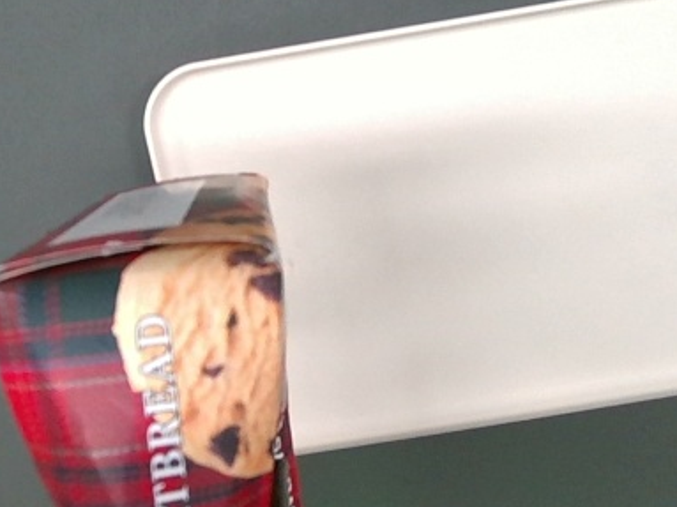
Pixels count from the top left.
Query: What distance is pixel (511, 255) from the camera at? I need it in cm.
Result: 43.0 centimeters
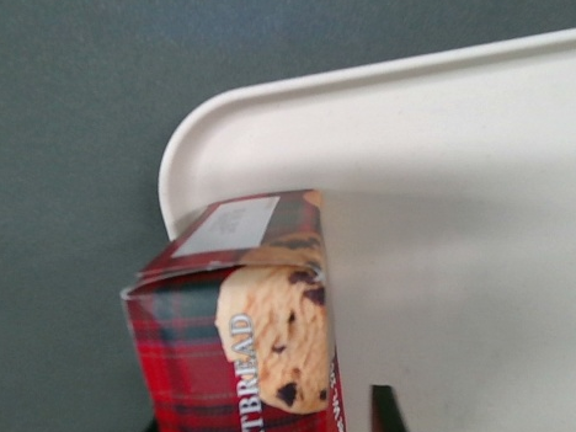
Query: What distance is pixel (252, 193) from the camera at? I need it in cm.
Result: 14.3 centimeters
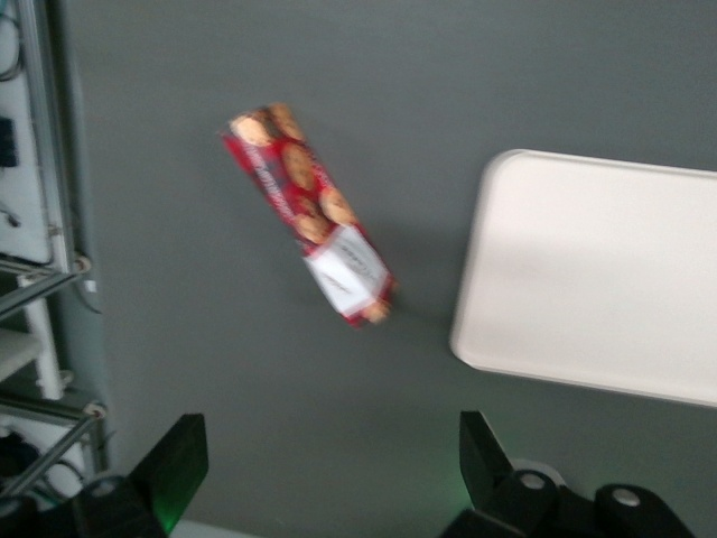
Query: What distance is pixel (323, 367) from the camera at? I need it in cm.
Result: 56.0 centimeters
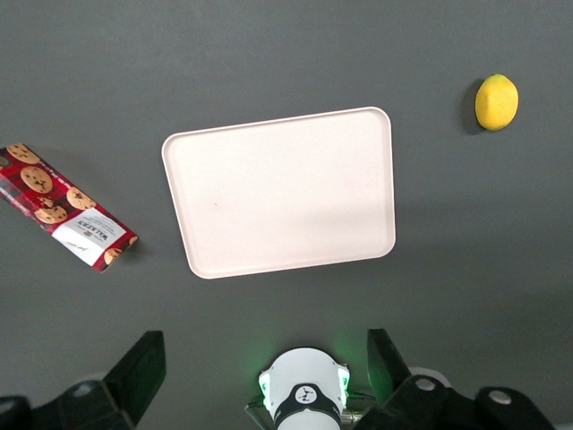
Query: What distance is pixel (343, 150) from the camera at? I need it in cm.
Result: 55.6 centimeters
